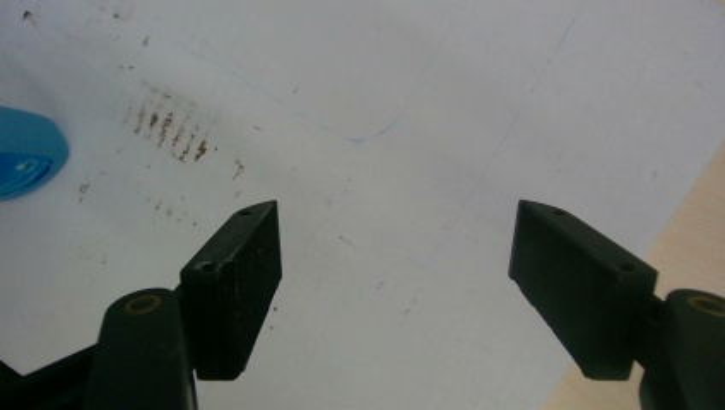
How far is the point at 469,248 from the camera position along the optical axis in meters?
0.264

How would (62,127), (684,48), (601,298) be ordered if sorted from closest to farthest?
(601,298) < (684,48) < (62,127)

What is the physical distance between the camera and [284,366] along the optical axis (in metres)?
0.281

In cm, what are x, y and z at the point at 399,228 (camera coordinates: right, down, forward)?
(2.7, 1.7, 26.9)

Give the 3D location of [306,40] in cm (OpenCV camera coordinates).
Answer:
(-4.0, -12.0, 27.1)

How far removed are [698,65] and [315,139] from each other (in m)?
0.263

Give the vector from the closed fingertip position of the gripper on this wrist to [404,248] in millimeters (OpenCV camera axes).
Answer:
(22, 25, 156)

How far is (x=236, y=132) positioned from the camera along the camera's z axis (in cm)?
27.9

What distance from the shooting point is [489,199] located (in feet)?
0.857

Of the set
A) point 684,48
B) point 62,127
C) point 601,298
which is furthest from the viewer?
point 62,127

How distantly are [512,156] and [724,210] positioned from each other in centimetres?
14.7

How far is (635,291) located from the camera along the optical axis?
6.7 cm

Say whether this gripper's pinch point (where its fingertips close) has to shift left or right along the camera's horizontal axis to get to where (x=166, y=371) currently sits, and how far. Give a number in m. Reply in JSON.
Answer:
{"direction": "left", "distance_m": 0.036}

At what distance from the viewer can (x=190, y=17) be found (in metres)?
0.280

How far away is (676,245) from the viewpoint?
0.256 m

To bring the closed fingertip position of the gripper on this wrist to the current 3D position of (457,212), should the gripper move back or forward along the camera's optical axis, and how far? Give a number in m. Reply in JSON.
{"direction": "forward", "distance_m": 0.152}

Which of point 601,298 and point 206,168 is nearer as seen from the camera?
point 601,298

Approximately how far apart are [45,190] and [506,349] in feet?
1.241

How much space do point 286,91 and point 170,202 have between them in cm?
12.4

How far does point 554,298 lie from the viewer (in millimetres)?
84

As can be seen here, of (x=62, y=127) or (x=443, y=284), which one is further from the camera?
(x=62, y=127)

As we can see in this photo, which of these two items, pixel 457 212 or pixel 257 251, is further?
pixel 457 212

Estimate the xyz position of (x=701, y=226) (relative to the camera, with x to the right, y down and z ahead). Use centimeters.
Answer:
(23.4, 1.5, 25.4)

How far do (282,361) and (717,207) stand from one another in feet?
1.069

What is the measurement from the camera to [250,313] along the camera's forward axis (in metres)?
0.082

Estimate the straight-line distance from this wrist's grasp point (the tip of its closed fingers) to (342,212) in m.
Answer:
0.162

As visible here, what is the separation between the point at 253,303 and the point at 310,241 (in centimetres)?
19.3
